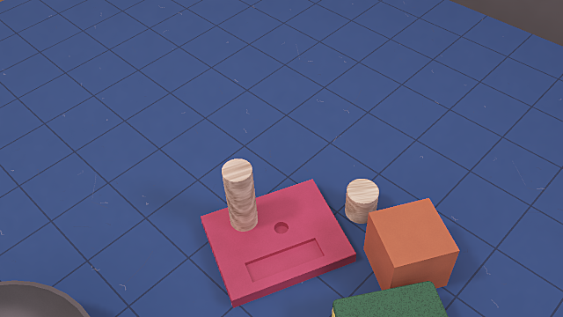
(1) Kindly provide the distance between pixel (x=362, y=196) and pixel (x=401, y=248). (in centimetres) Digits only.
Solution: 6.8
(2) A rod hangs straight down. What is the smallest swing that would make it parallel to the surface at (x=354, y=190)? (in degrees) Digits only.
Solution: 90
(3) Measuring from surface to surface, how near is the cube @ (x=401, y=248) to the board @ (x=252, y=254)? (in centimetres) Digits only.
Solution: 1.0
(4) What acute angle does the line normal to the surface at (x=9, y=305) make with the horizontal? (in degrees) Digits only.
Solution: 33
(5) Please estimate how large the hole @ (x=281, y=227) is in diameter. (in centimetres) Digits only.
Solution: 1.2
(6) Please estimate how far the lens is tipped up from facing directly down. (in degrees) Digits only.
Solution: 43
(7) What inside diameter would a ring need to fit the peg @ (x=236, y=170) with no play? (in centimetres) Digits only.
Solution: 2.3
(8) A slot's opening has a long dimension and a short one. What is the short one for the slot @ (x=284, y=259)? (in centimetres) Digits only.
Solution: 1.8
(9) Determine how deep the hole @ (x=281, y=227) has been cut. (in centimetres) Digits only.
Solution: 0.6
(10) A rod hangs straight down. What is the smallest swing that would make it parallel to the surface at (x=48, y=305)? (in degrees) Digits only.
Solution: 31
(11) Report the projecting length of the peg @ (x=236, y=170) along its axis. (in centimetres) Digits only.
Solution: 6.3
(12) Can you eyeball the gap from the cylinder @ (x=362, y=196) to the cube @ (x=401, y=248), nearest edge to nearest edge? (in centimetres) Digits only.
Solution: 2.3
